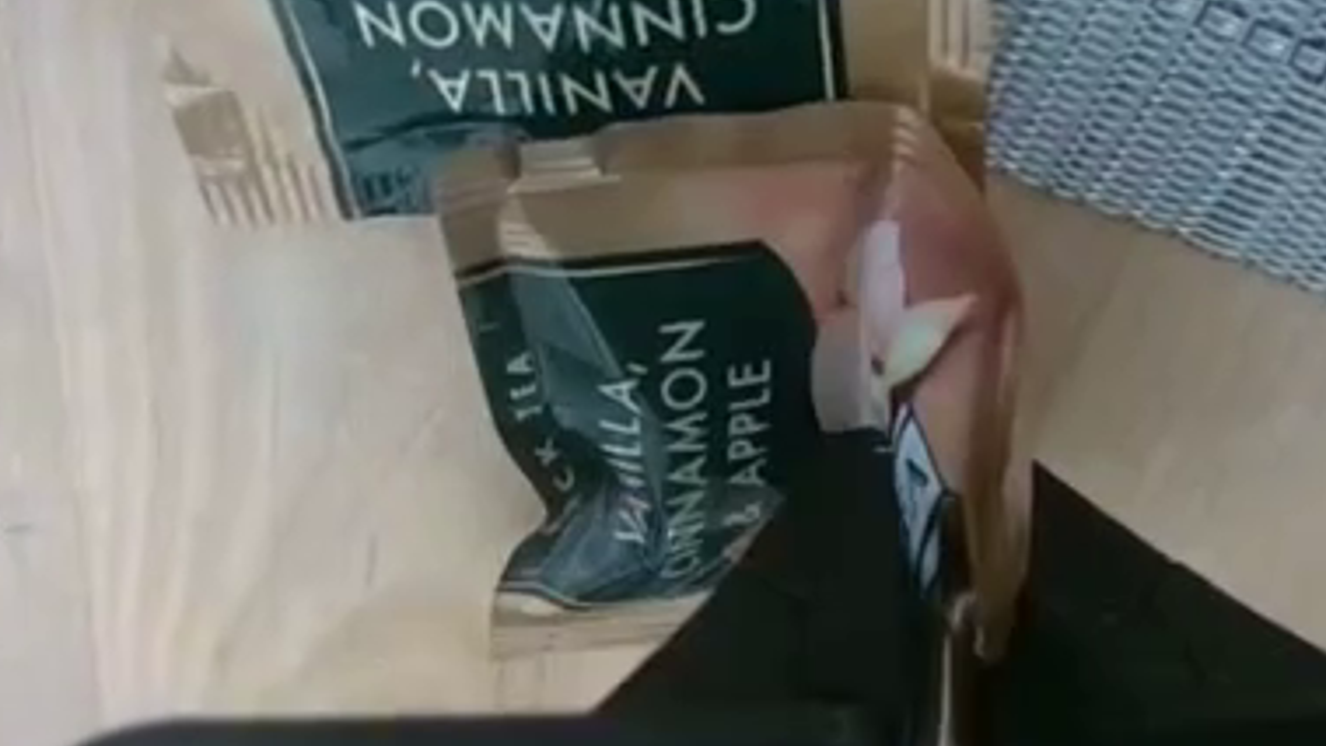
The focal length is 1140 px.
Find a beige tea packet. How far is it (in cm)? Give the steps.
Position in the image: (736, 271)
Endpoints: (494, 413), (1013, 366)
Apparent span = √((1013 − 494)² + (413 − 366)²) = 521 px
Real span ≈ 4.5 cm
Depth = focal length × real span / apparent span = 1140 × 4.5 / 521 = 9.8 cm
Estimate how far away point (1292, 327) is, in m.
0.102
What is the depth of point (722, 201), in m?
0.088
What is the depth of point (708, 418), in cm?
9.7
